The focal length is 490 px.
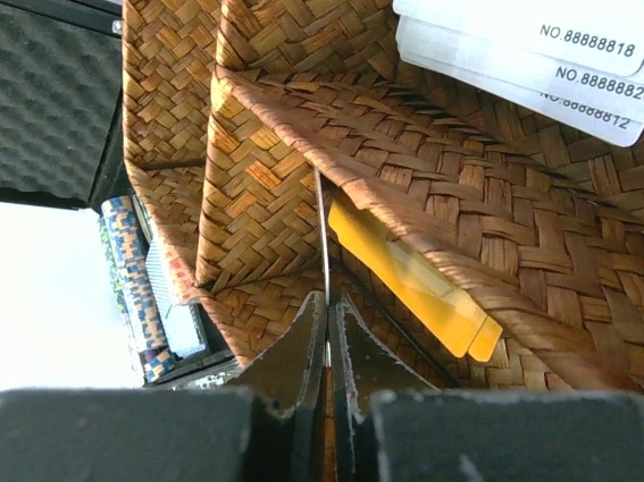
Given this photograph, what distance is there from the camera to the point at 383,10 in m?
0.178

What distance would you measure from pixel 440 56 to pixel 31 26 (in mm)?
279

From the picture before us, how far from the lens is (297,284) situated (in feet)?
0.764

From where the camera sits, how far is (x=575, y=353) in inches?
3.06

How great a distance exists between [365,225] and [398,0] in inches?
3.16

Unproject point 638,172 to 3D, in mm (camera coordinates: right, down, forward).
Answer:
(87, -19, 132)

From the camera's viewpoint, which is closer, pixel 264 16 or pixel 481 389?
pixel 264 16

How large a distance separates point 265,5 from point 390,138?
2.32 inches

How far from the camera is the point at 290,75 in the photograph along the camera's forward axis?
0.561 feet

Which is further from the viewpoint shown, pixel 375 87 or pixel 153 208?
pixel 153 208

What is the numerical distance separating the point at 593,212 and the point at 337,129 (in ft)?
0.241

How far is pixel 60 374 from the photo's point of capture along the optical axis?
655 millimetres

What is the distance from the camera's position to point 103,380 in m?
0.700

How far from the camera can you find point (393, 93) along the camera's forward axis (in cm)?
18.3

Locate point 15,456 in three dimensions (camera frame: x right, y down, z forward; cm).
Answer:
(-2.0, 1.4, 3.2)

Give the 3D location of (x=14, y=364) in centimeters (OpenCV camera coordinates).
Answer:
(-38.1, 15.4, 61.2)

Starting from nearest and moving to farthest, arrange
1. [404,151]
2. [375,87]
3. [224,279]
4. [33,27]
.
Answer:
[404,151]
[375,87]
[224,279]
[33,27]

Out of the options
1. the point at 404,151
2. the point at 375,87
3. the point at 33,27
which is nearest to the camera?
the point at 404,151

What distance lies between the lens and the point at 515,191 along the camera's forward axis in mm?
130

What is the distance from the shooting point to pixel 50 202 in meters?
0.532

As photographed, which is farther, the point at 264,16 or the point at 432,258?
the point at 264,16

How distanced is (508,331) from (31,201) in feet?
1.822
